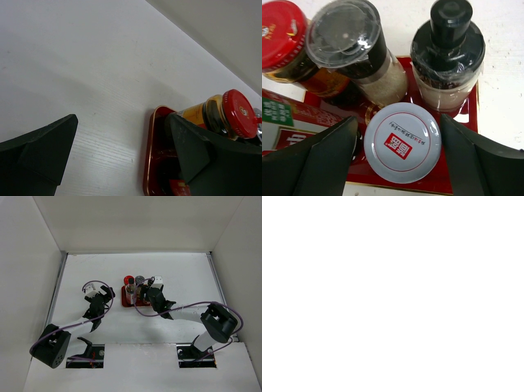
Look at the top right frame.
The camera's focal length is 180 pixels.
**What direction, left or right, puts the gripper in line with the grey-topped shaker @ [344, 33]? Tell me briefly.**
Easy: left.

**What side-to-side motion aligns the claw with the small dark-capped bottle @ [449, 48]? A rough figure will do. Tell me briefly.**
Close to 4 cm to the right.

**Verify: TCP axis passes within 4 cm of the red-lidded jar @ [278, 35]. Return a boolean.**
False

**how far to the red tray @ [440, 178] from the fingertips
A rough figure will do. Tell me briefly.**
roughly 11 cm

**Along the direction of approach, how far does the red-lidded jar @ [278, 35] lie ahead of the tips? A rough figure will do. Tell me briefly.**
4 cm in the pointing direction.

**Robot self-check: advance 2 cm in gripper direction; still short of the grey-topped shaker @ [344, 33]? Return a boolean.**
True

